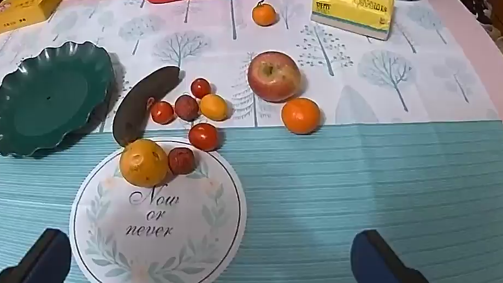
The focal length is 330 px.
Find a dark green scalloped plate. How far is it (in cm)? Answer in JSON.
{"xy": [47, 100], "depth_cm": 49.3}
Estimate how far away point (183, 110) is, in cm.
41.7
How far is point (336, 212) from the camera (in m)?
0.330
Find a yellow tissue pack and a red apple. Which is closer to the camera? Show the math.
Yellow tissue pack: pixel (25, 9), depth ~ 65.5 cm
Red apple: pixel (274, 77), depth ~ 39.6 cm
Comparison: 39.6 < 65.5
Answer: red apple
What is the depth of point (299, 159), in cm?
37.7
